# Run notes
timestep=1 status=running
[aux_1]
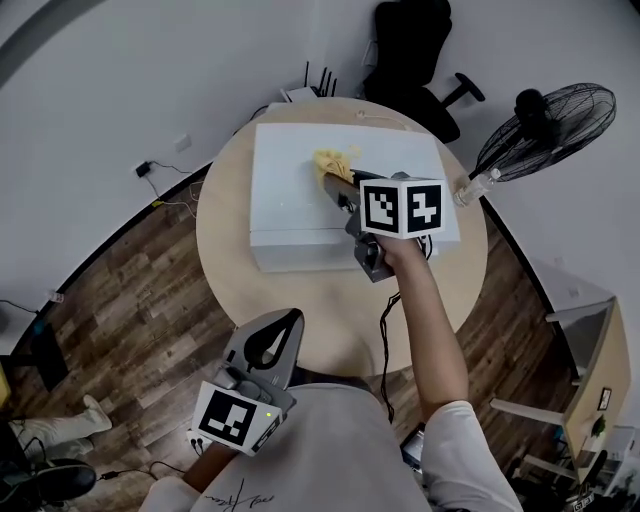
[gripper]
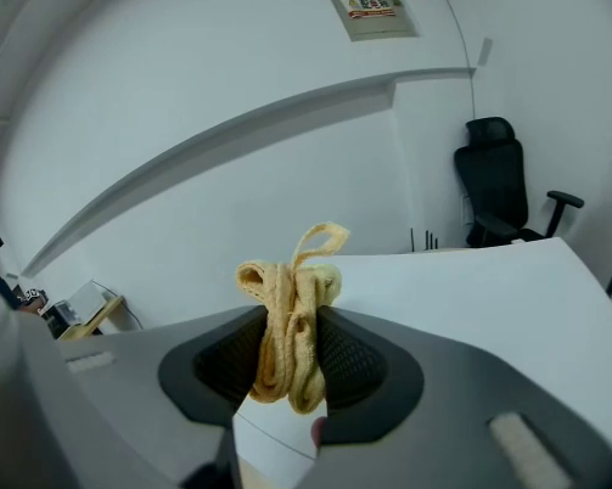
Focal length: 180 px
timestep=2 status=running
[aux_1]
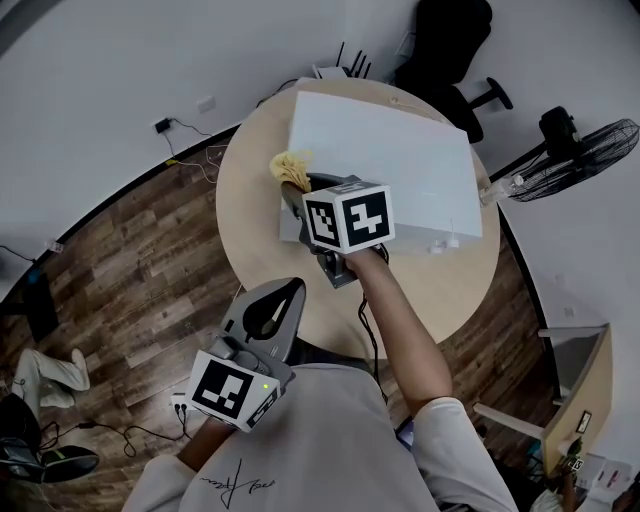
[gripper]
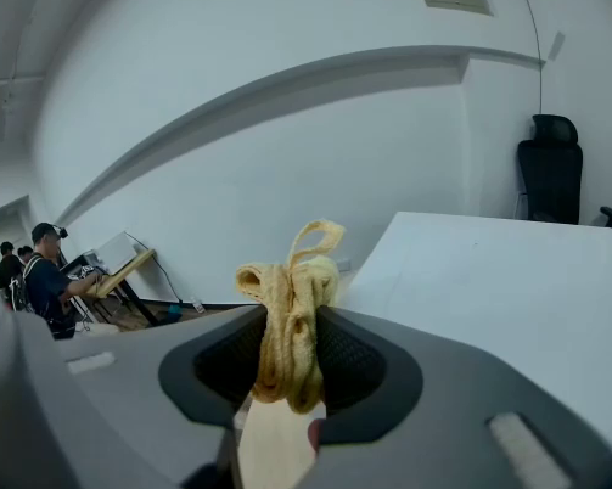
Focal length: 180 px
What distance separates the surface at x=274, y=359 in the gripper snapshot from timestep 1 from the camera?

0.097 meters

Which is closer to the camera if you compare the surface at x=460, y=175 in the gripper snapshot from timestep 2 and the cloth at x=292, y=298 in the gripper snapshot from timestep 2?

the cloth at x=292, y=298 in the gripper snapshot from timestep 2

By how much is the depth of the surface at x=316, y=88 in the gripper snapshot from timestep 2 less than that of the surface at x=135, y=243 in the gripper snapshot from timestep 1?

0.332 meters

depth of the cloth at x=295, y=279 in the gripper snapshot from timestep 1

0.106 meters

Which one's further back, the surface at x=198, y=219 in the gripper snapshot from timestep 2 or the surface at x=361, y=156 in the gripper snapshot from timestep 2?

the surface at x=198, y=219 in the gripper snapshot from timestep 2

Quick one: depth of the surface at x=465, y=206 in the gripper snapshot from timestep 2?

0.930 meters

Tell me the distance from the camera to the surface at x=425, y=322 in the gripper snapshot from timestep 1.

0.174 meters

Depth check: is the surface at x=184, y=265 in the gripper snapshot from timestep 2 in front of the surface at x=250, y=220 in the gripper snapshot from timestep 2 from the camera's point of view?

no

